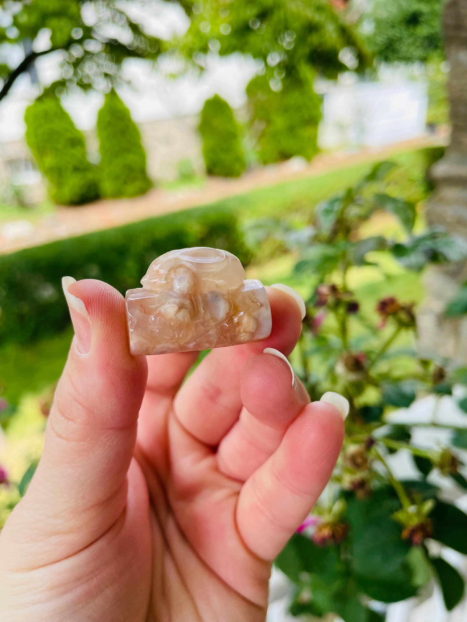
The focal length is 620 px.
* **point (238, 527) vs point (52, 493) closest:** point (52, 493)
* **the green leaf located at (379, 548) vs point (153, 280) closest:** point (153, 280)
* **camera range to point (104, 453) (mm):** 207
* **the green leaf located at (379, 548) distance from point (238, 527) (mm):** 61
